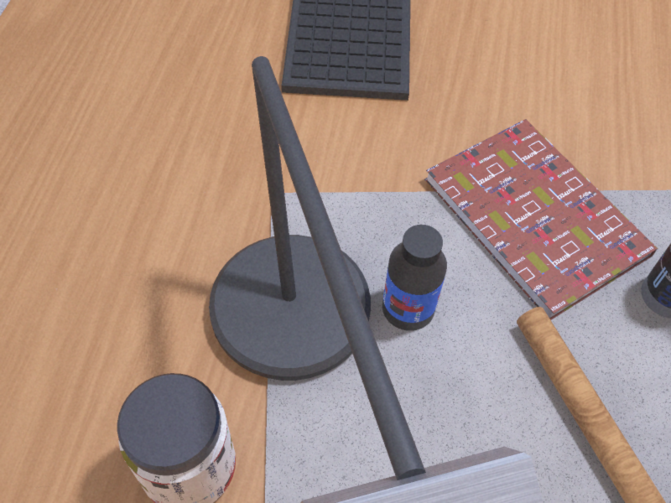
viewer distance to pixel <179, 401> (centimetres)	51.2
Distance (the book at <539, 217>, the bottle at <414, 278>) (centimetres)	17.5
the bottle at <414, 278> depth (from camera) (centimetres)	58.8
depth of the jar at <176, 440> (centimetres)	49.8
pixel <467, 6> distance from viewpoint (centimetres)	87.8
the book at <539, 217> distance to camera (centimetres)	70.1
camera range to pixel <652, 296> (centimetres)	65.8
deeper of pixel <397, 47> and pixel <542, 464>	pixel <397, 47>
